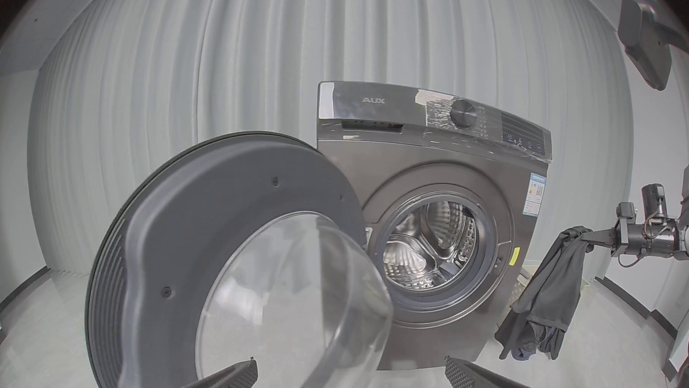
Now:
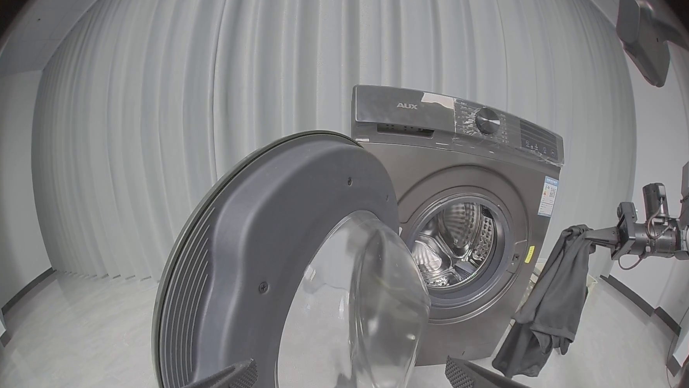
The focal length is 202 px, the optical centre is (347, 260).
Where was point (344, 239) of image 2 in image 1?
[272, 242]
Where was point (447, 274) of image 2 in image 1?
[431, 276]
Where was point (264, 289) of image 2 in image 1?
[168, 294]
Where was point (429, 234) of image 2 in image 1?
[412, 235]
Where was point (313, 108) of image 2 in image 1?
[295, 106]
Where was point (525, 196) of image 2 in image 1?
[508, 195]
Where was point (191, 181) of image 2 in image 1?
hidden
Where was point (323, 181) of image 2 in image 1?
[234, 185]
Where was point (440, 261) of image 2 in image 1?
[425, 263]
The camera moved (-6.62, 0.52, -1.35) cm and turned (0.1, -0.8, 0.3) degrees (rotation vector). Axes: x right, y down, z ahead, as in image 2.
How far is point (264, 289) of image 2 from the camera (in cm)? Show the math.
In image 1: (168, 294)
Lens distortion: too large to triangulate
Depth ≈ 12.4 cm
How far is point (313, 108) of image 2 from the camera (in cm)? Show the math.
In image 1: (295, 106)
Lens distortion: too large to triangulate
Depth ≈ 75.4 cm
